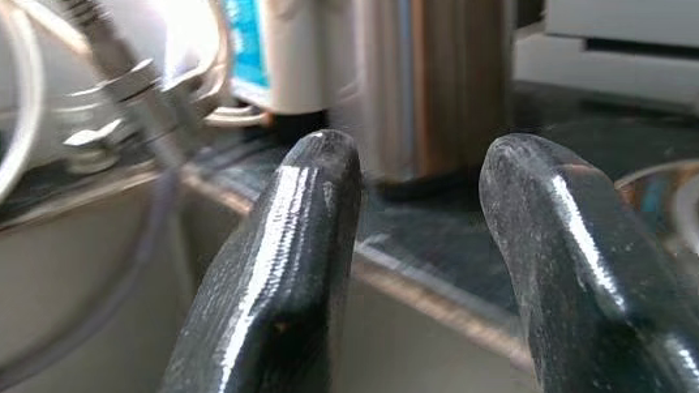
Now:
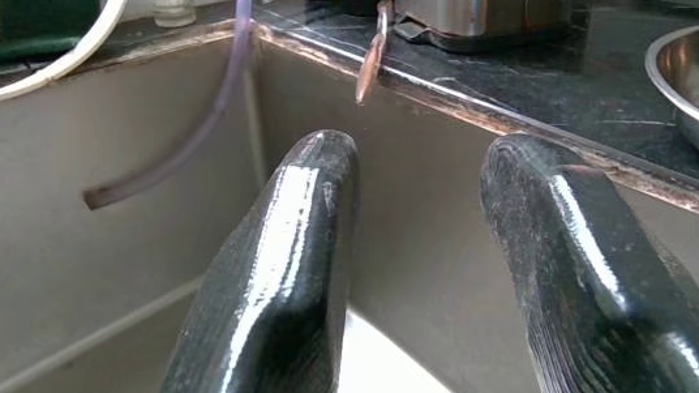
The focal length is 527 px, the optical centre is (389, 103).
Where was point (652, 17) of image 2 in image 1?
[600, 134]
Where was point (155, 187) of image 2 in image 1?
[63, 359]
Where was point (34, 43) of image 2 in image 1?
out of view
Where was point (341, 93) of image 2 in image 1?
hidden
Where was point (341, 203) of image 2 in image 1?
on the gripper
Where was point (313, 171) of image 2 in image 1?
on the gripper
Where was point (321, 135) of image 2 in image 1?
on the gripper
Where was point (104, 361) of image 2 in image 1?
out of view
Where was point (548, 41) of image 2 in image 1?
hidden
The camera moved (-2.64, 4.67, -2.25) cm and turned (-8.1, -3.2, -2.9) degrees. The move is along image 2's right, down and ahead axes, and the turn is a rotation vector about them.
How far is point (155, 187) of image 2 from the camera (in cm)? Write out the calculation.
Same point in image 1: (63, 359)
Lens distortion: small
With the camera's turn undone = (63, 359) rotated by (8.1, 3.2, 2.9) degrees = (108, 252)
Parallax in y = 252 - 187 = 65 px
Pixels from centre = 252 - 103 = 149 px
Depth = (focal length × move down - pixels from centre × move ahead) / parallax = (527 × 4.67 - 149 × (-2.25)) / 65 = (2461.09 - (-335.25)) / 65 = 2796.34 / 65 = 43.0 cm
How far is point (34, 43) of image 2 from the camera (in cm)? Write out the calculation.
Same point in image 1: out of view, so can't triangulate
Estimated depth ≈ 35.6 cm
